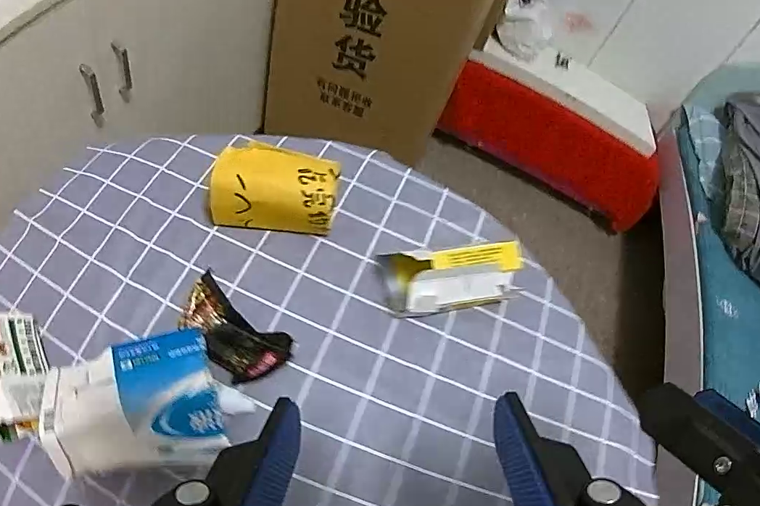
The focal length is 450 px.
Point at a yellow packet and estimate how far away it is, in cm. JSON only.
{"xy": [264, 186], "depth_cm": 29.2}
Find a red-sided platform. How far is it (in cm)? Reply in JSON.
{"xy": [501, 117], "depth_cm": 128.8}
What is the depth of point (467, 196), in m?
1.396
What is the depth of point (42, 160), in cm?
48.1
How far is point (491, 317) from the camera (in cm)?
34.5
